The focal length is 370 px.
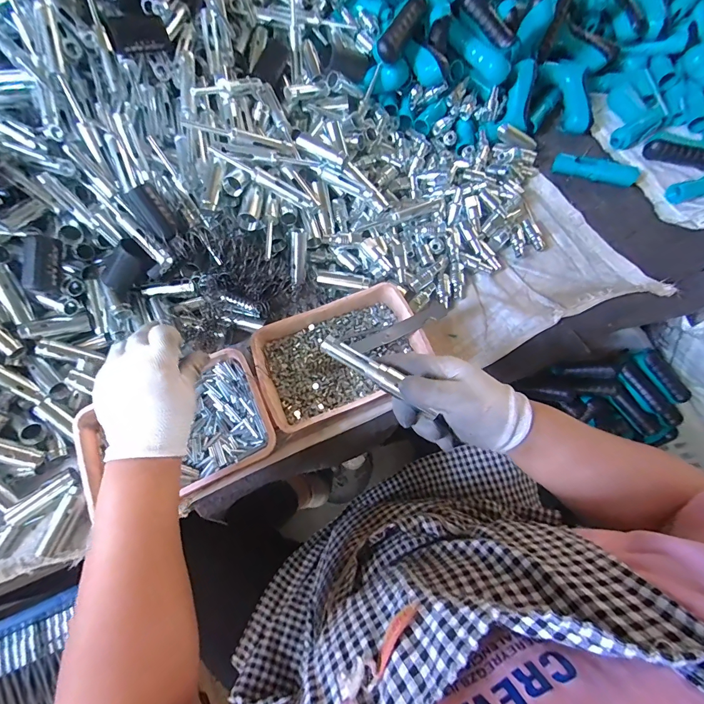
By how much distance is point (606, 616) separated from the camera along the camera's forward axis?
0.207 metres

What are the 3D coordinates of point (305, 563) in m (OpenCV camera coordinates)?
(-0.066, 0.299, 0.529)

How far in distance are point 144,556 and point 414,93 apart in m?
0.718

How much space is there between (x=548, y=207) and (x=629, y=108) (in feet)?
0.906

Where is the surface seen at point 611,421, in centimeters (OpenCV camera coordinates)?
(51.3, 13.8, 73.8)

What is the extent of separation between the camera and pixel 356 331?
49.6 centimetres

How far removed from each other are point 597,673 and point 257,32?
0.794 meters

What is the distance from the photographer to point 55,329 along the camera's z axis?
0.460m

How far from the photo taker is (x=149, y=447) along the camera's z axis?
30.5 centimetres

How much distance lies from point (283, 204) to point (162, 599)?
43.7 centimetres

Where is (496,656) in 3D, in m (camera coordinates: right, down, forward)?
(0.082, 0.172, 0.211)

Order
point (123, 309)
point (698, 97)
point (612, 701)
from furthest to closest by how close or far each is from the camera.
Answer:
point (698, 97) → point (123, 309) → point (612, 701)

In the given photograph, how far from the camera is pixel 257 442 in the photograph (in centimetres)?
43.4

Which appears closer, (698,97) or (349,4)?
(349,4)

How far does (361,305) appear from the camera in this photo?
0.504 metres

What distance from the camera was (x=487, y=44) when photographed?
0.608m

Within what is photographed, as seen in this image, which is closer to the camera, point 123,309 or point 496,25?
point 123,309

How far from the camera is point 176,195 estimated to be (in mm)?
473

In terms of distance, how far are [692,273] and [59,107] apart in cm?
85.2

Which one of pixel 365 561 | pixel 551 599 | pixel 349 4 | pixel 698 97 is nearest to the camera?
pixel 551 599

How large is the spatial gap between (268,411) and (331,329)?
13.9 cm

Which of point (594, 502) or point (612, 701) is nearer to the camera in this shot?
point (612, 701)

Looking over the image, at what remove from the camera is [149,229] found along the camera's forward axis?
44.0 cm
